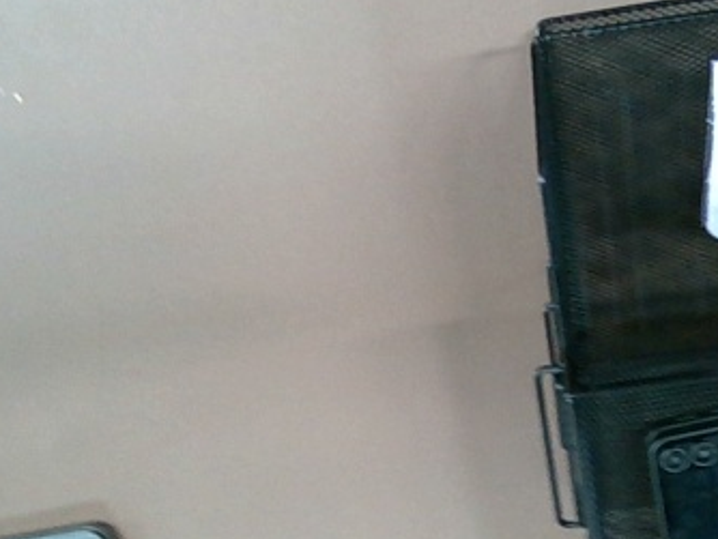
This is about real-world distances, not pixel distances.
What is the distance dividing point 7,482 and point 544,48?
47.6cm

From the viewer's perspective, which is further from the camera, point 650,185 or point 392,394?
point 392,394

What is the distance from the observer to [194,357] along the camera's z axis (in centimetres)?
55.5

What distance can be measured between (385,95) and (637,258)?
17.2 centimetres

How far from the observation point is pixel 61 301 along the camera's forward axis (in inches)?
21.96

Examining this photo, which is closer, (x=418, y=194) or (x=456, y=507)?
(x=418, y=194)

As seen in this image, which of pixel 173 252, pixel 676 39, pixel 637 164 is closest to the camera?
pixel 676 39

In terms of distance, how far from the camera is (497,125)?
45.8cm

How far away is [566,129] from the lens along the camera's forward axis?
0.448 m

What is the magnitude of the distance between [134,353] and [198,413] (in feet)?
0.188

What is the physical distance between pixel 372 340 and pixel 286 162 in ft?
0.401

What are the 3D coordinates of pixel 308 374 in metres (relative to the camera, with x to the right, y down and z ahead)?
(-0.031, 0.068, 0.544)

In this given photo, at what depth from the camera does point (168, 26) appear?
47.6cm

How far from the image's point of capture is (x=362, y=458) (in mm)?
560

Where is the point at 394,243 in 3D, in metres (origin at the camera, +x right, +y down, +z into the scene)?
(0.022, -0.015, 0.497)

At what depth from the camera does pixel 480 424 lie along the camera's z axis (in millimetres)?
533

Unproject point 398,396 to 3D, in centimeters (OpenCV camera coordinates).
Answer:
(2.7, 8.1, 53.7)

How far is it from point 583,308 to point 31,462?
15.67 inches

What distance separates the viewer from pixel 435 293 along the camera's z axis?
1.655 feet

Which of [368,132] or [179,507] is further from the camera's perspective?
[179,507]

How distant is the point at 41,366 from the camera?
1.902 feet

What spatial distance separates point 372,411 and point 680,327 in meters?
0.202

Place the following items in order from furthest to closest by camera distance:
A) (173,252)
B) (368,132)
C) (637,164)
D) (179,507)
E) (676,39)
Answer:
1. (179,507)
2. (173,252)
3. (368,132)
4. (637,164)
5. (676,39)
